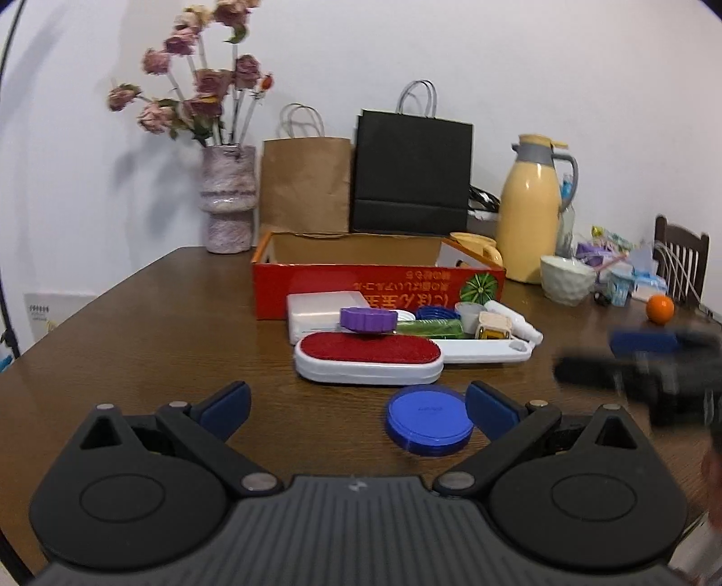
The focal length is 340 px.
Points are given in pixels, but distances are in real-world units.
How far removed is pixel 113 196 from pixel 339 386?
871 mm

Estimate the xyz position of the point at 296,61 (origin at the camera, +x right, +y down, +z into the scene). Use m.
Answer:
(-0.151, -0.577, 0.652)

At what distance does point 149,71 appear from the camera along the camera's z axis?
1.574ft

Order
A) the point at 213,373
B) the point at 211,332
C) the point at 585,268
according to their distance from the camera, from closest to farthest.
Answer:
the point at 213,373, the point at 211,332, the point at 585,268

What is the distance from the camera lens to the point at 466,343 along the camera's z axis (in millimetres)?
321

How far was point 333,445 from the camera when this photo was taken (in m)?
0.215

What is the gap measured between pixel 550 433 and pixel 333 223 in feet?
2.232

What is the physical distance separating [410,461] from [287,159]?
678 millimetres

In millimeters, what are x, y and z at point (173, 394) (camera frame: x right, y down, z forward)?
(-156, 78, 244)

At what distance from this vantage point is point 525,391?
0.281 meters

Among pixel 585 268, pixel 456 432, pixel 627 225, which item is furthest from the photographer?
pixel 627 225

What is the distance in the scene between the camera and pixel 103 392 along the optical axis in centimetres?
22.6

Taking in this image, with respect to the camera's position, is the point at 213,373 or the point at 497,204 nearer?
the point at 213,373

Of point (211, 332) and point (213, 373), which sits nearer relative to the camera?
point (213, 373)

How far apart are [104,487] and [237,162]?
696 millimetres

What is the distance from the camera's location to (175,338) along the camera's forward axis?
0.332 meters

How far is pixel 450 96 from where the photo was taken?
71.0cm

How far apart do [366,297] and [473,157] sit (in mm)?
587

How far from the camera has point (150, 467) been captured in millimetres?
55

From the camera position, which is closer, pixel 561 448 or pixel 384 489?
pixel 384 489

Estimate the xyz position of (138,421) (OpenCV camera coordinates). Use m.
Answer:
(-0.067, 0.036, 0.082)

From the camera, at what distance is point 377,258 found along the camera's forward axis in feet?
2.043

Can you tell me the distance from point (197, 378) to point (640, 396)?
12.36 inches
